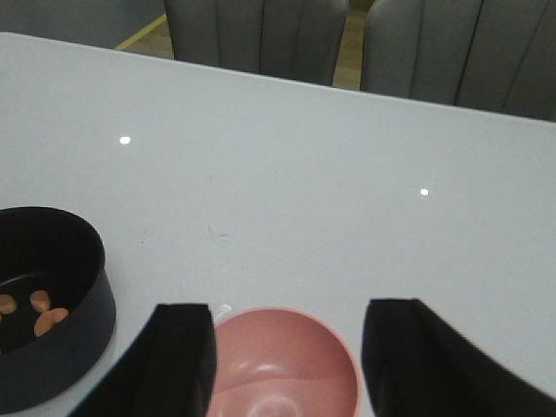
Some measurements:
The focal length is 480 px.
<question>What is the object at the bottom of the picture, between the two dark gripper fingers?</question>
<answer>It is an empty pink bowl.</answer>
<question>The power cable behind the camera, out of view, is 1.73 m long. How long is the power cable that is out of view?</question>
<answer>The power cable is 1.73 m long.</answer>
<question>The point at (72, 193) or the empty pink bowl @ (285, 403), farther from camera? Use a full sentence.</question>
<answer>Between the point at (72, 193) and the empty pink bowl @ (285, 403), the one lying at greater depth is the point at (72, 193).</answer>
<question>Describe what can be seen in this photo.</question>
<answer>A white table holds a black, round, open container with a few orange-brown pieces inside, and an empty pink bowl. Two dark gripper fingers reach in from the bottom edge on either side of the pink bowl. Grey padded seats or chair backs are visible beyond the table.</answer>
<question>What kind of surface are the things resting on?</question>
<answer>A smooth white tabletop.</answer>
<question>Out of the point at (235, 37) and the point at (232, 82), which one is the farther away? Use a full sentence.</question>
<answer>Of the point at (235, 37) and the point at (232, 82), the more remote from the camera is the point at (235, 37).</answer>
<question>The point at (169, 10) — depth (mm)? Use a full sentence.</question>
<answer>Relative to the camera, the point at (169, 10) sits at a depth of 1170 millimetres.</answer>
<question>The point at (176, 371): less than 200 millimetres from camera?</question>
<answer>yes</answer>
